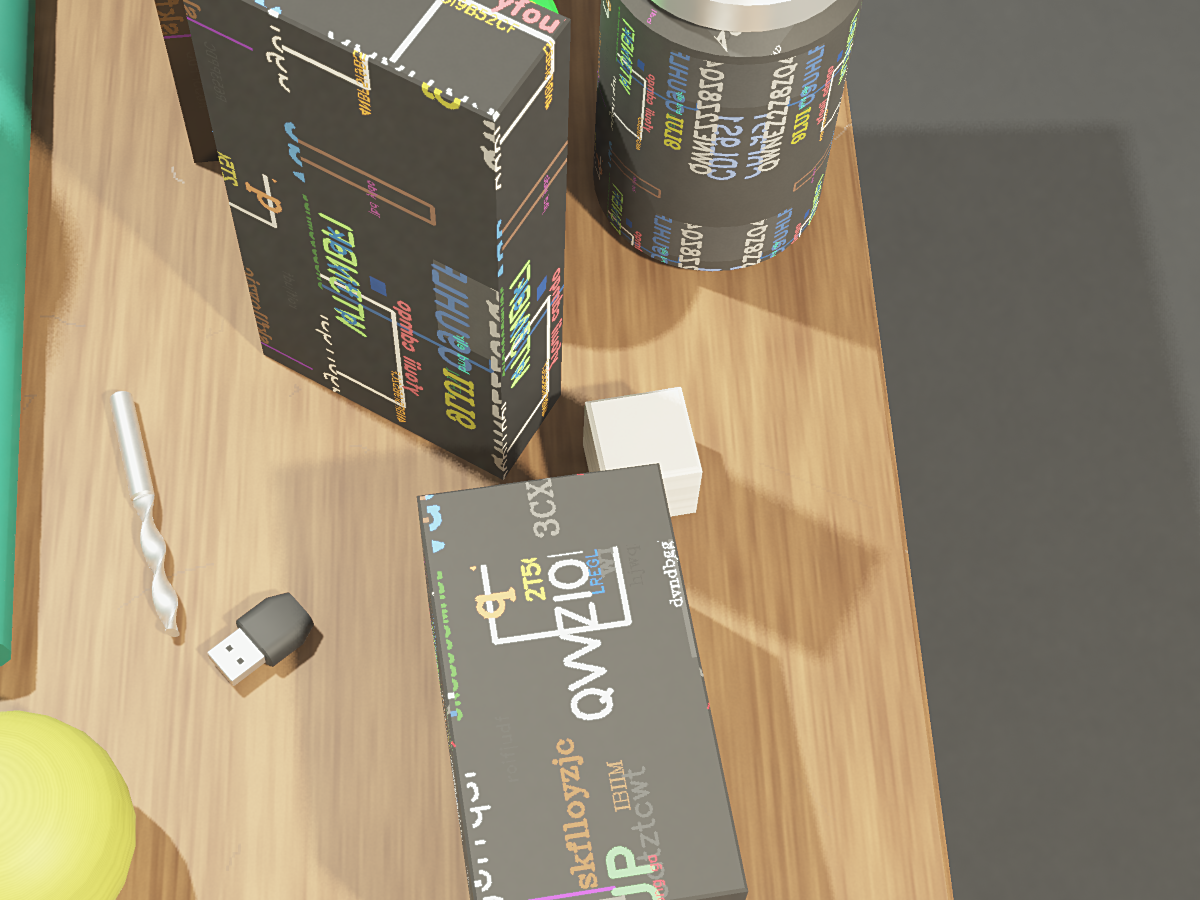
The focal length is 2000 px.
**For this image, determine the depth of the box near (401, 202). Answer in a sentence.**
The camera is 514 mm from the box near (401, 202).

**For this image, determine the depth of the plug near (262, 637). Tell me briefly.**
Looks like 582 mm.

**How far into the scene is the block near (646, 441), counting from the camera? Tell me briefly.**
595 mm, roughly.

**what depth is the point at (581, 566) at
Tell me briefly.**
Roughly 523 mm from the viewpoint.

